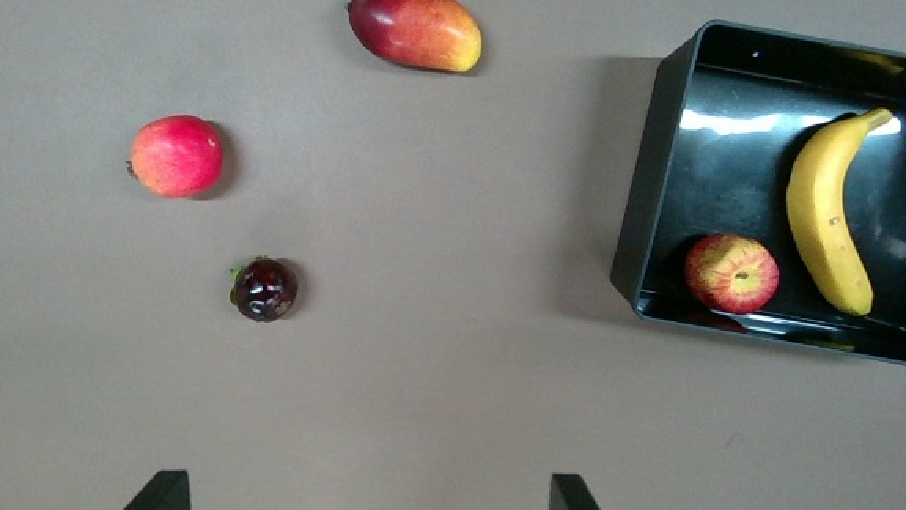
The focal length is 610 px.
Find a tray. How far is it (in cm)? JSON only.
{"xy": [651, 203], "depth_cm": 51.4}
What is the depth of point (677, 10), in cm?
55.9
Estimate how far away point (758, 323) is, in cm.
60.4
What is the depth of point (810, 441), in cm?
62.9
